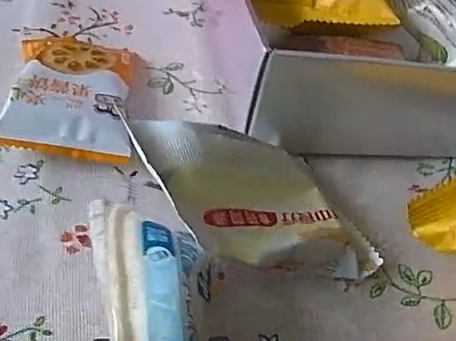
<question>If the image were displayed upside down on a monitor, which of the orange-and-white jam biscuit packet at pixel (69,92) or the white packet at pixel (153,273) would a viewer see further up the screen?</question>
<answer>The white packet</answer>
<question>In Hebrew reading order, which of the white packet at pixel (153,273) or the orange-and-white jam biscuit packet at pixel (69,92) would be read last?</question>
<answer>The orange-and-white jam biscuit packet</answer>
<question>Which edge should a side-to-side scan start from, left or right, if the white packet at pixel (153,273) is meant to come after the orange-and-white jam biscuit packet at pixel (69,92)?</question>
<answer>Left</answer>
